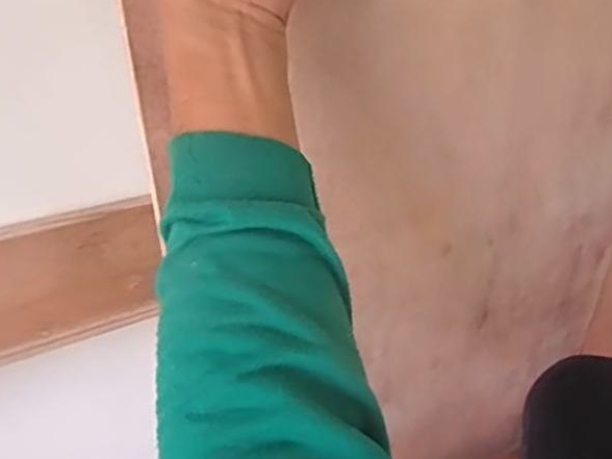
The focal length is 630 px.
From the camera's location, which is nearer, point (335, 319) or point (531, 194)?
point (335, 319)

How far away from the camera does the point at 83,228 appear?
0.553m

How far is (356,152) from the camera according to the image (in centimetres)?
54.1

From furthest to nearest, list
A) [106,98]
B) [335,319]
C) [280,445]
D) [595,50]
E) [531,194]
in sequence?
[531,194]
[595,50]
[106,98]
[335,319]
[280,445]

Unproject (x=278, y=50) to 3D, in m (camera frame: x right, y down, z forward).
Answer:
(-0.012, -0.095, 0.345)

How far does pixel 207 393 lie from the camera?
0.934 feet

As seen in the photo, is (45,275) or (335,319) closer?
(335,319)

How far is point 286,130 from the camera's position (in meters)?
0.342

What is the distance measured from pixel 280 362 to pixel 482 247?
46.2 centimetres

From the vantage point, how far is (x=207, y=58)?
13.12 inches

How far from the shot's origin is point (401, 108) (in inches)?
21.10

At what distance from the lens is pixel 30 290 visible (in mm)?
552

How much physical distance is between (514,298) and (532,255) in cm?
6.6

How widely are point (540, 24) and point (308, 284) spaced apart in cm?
40.6

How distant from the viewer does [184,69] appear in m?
0.336

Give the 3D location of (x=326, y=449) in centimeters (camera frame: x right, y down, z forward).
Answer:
(1.1, 9.8, 28.2)

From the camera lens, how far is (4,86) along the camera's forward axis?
51.4 cm

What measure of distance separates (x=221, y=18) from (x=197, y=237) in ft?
0.368

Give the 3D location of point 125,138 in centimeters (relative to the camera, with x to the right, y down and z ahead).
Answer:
(-13.8, -7.2, 54.7)

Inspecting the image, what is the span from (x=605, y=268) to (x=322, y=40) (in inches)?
23.92

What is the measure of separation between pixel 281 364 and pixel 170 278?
0.224ft

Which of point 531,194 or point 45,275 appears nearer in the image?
point 45,275

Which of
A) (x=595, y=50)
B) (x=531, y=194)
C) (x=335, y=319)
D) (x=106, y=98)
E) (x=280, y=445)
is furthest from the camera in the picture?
(x=531, y=194)
